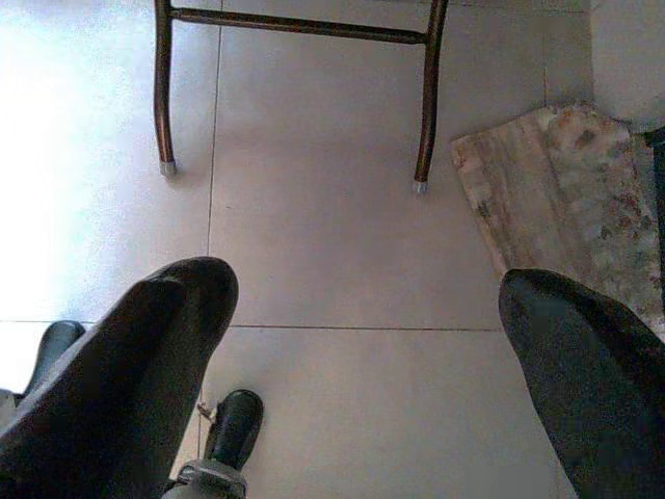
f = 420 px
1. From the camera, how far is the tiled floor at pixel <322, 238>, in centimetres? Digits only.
65
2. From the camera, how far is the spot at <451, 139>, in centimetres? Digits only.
70
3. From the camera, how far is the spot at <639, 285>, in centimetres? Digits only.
67
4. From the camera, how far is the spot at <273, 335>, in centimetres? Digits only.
63
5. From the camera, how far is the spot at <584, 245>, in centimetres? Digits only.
68
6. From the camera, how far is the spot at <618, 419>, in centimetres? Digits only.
6
